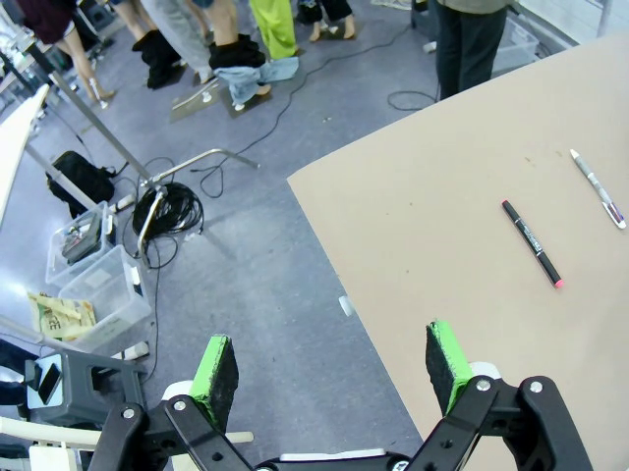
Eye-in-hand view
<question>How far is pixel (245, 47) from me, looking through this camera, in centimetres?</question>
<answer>Pixel (245, 47) is at a depth of 177.1cm.</answer>
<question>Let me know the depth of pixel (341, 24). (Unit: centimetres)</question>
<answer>Measured from the camera, pixel (341, 24) is 215.7cm away.</answer>
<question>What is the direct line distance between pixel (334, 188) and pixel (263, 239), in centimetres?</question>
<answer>Between pixel (334, 188) and pixel (263, 239), the distance is 111.9cm.</answer>
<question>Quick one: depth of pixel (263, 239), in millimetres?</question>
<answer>In camera coordinates, pixel (263, 239) has a depth of 1587mm.</answer>
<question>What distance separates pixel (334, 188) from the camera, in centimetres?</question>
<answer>Relative to the camera, pixel (334, 188) sits at a depth of 49.9cm.</answer>
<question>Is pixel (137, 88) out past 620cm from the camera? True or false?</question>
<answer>false</answer>
